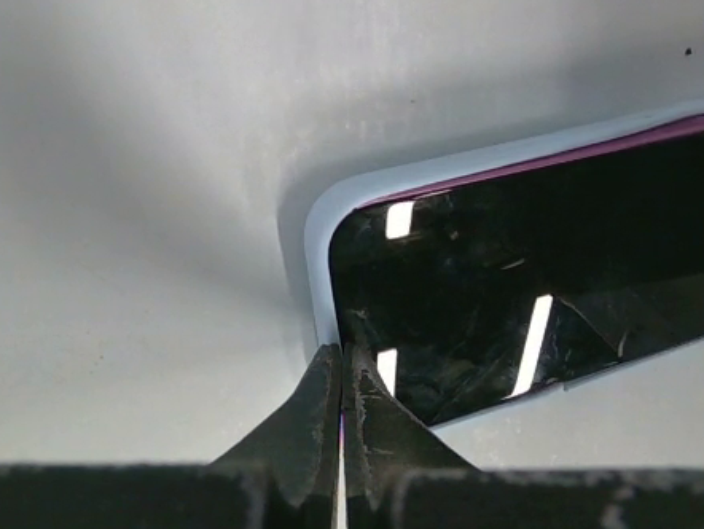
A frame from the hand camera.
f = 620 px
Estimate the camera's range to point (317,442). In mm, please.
87
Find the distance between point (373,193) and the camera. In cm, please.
13.4
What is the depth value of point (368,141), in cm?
14.2
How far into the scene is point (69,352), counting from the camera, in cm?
13.6
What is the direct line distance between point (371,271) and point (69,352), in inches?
2.8
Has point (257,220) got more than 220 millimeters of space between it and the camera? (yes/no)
no
